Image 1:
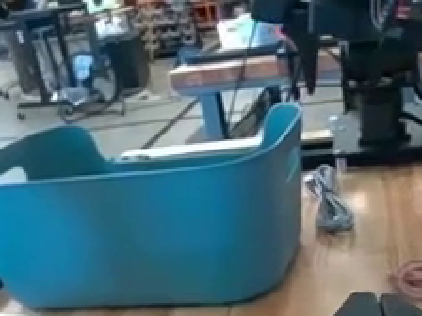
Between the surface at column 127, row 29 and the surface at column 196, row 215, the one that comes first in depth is the surface at column 196, row 215.
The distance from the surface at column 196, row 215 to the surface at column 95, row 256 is 9 cm.
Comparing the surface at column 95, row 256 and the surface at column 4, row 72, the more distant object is the surface at column 4, row 72.
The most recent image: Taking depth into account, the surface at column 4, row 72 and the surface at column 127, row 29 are 115 cm apart.
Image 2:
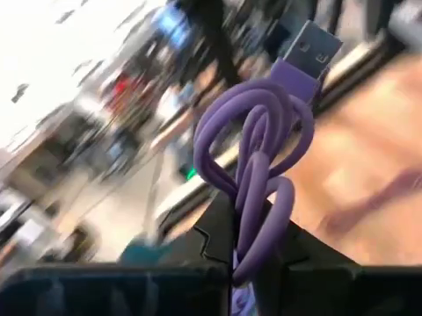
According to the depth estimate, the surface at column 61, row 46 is 398 cm from the camera.
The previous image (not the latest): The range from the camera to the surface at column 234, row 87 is 191 cm.
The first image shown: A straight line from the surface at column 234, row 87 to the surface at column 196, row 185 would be 150 cm long.
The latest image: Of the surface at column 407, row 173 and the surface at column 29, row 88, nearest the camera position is the surface at column 407, row 173.
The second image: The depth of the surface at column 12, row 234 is 371 cm.
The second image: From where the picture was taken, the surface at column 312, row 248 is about 6 cm away.
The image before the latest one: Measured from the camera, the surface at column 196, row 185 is 43 cm away.
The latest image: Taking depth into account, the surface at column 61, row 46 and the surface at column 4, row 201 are 228 cm apart.
